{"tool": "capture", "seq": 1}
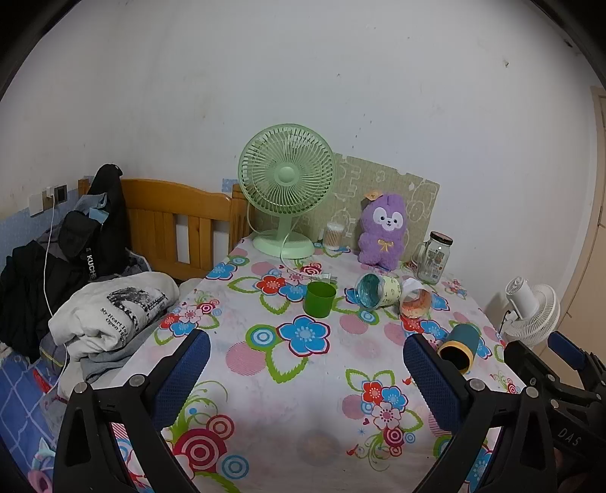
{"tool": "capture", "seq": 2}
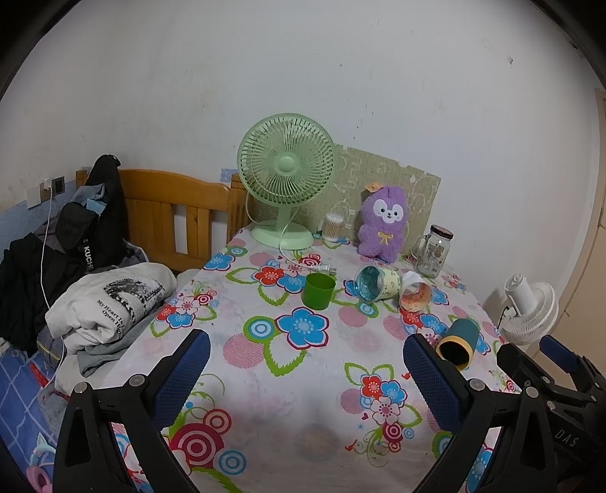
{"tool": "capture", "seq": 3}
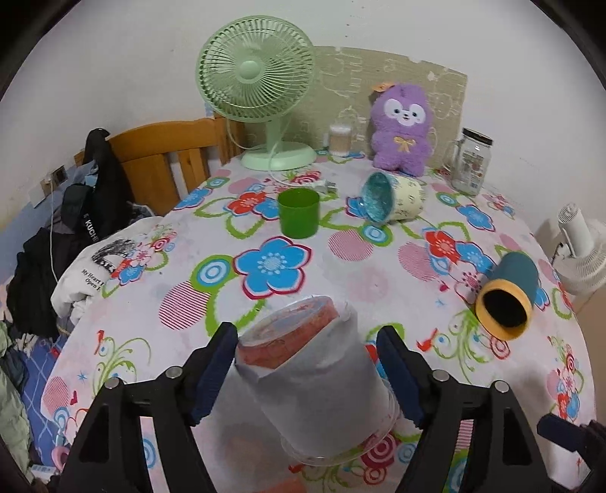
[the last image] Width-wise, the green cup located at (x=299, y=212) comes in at 5 cm.
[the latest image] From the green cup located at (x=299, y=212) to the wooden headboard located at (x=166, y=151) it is 63 cm.
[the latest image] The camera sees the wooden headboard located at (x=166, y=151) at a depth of 59 cm.
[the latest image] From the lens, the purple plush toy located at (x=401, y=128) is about 40 cm away.
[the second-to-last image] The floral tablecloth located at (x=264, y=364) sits 28 cm from the camera.
